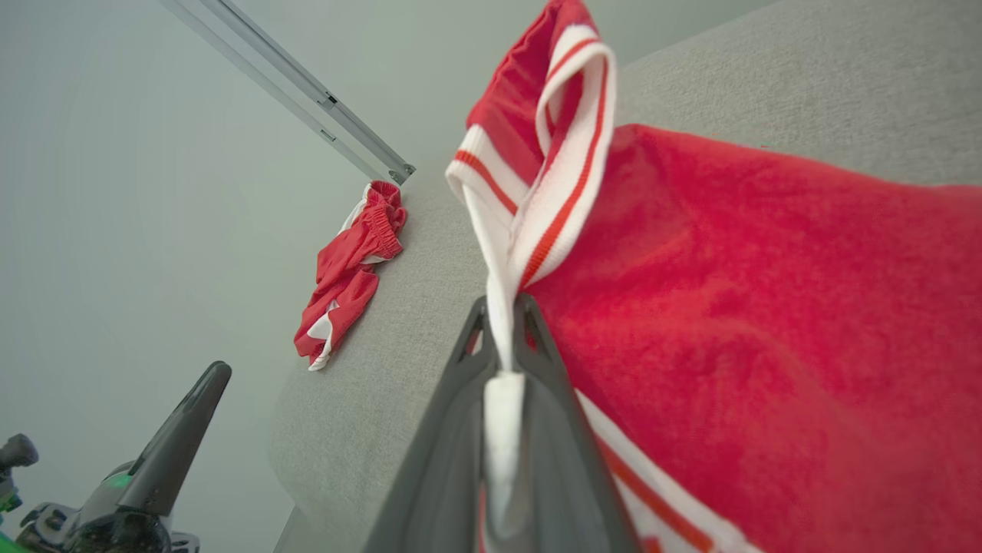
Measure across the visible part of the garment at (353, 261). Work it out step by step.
Physical span ≈ 25.4 cm
Opposite edges: (297, 352), (398, 189)
Apparent span = √((398 - 297)² + (352 - 189)²) = 192 px
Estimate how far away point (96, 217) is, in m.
0.66
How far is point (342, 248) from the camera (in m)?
0.48
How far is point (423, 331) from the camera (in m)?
0.33
